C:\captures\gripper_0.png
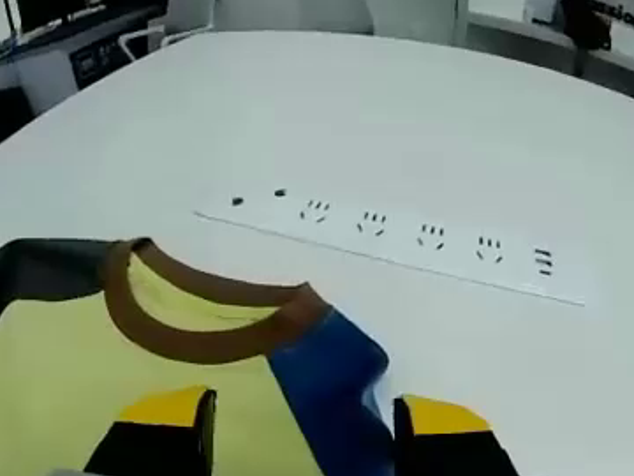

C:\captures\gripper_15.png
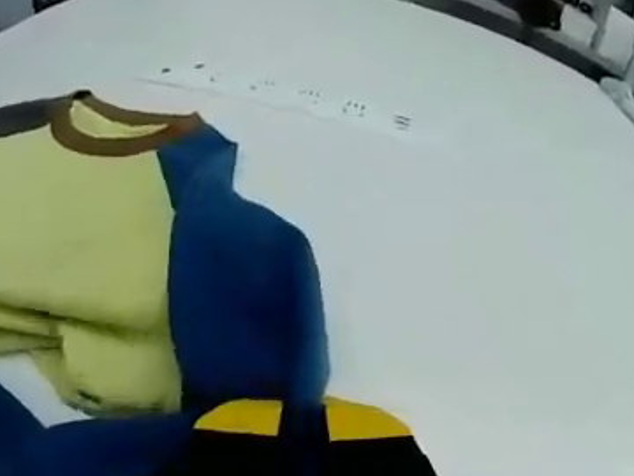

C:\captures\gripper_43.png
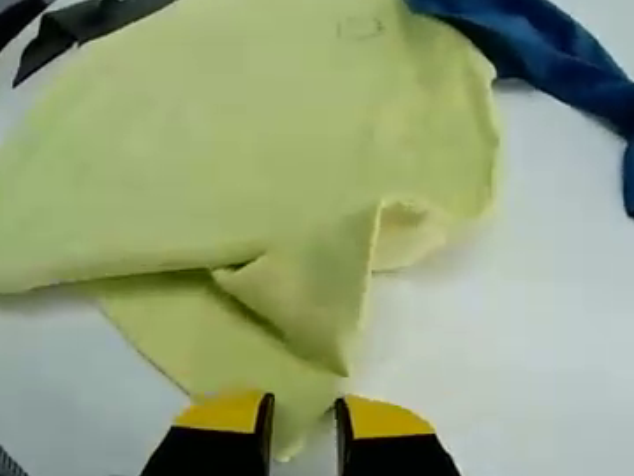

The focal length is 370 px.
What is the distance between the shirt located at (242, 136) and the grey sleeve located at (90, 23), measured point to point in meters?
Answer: 0.292 meters.
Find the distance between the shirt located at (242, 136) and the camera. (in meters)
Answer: 0.186 meters.
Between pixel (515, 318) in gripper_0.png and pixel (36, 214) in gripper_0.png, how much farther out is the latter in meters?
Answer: 0.083 meters.
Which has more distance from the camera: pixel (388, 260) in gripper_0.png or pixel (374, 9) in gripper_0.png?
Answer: Pixel (374, 9) in gripper_0.png.
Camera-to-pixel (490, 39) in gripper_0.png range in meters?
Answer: 1.764 meters.
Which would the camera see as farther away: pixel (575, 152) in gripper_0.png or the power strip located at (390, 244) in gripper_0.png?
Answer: Pixel (575, 152) in gripper_0.png.
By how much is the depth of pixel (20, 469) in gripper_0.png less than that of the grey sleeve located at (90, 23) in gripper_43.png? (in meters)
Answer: 0.179 meters.
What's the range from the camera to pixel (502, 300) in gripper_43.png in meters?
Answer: 0.132 meters.
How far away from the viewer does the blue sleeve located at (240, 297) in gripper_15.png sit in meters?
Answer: 0.131 meters.
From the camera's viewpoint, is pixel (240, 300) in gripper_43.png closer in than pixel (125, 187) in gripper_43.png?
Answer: Yep.
